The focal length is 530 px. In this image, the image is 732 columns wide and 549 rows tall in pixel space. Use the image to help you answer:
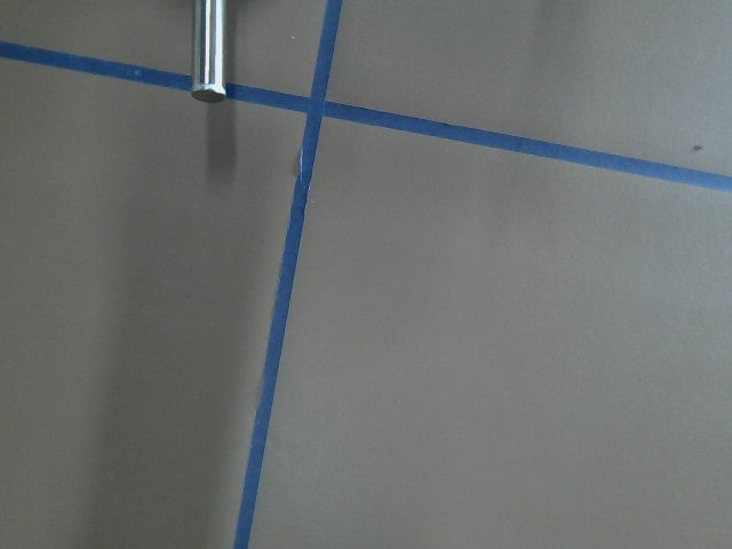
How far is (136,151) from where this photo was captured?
1.134 feet

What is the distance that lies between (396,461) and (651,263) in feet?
0.73

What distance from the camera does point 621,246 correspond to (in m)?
0.36

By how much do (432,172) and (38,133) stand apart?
0.849 feet

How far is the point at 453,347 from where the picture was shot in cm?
36.1

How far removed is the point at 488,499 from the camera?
1.204 feet

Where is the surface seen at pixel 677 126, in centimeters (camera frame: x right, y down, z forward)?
(21.1, -10.0, 35.9)

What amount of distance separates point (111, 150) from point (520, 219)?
0.901 feet

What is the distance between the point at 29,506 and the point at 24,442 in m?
0.04

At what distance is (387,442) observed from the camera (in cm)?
36.2

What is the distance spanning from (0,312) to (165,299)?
10.8 cm

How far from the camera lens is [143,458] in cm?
35.7

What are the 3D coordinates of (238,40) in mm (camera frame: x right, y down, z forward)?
(-84, -151, 344)

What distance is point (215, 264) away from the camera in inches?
13.84

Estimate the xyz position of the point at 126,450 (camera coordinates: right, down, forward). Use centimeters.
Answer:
(-16.2, 11.9, 35.6)

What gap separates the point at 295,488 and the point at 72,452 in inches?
5.97

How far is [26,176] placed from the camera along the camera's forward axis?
344mm

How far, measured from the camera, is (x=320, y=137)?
13.78 inches
